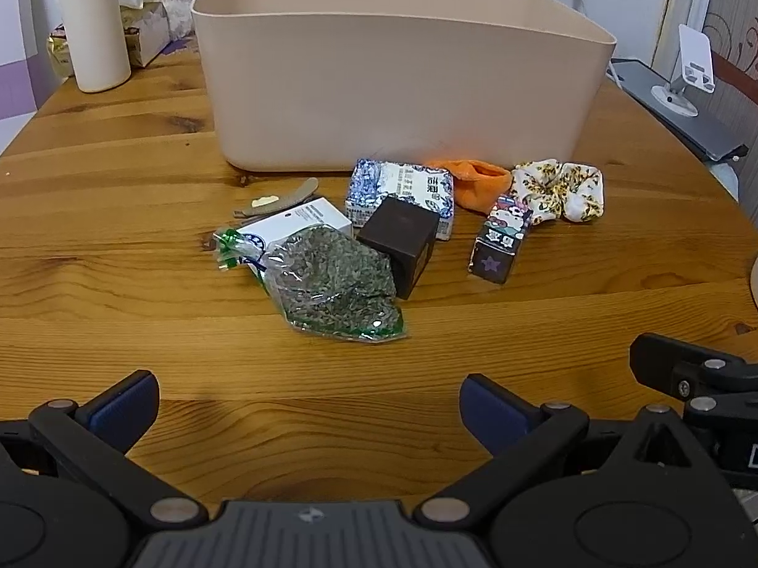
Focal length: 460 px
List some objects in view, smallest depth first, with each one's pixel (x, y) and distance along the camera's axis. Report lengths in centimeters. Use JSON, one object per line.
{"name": "dark brown box", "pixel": [403, 230], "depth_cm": 22.7}
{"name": "black patterned small box", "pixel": [497, 244], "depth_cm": 23.1}
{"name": "white small box", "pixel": [273, 228], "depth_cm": 25.3}
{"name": "orange scrunchie", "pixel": [478, 184], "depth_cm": 26.6}
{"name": "blue and white package", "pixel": [371, 181], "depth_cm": 27.2}

